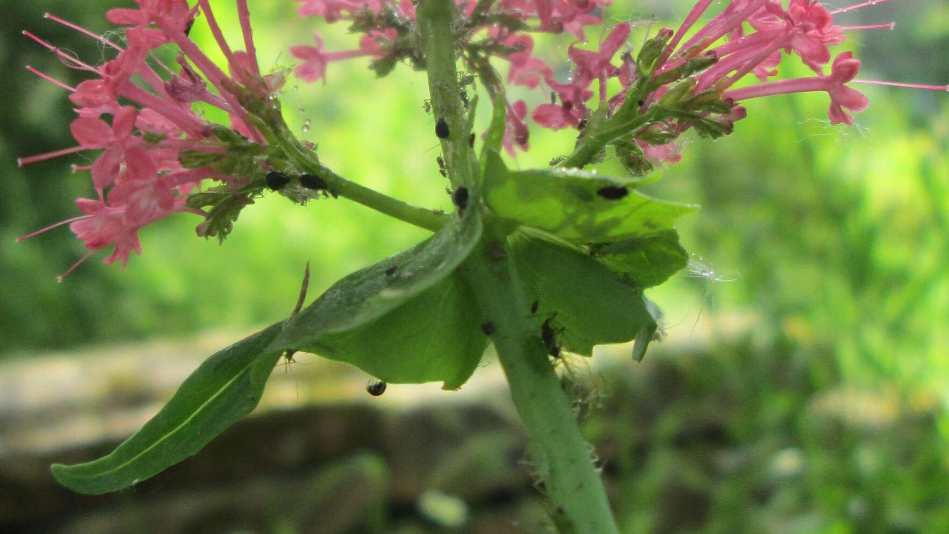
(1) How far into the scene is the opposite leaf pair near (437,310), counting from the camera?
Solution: 14.0 centimeters.
